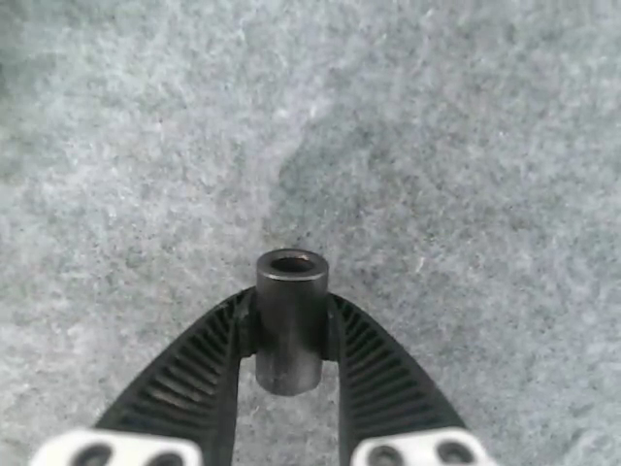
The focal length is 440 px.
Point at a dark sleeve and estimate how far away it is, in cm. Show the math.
Location: (289, 331)
Edge pixels: (292, 248), (295, 394)
Size in the image = sqrt((295 - 292)^2 + (394 - 248)^2) = 146 px
Real size: about 3.9 cm
Distance from the camera = focal length * real size / size in the image = 440 * 3.9 / 146 = 11.8 cm
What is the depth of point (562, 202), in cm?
13.7
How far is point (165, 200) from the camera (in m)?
0.130
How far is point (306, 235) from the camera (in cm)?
13.4
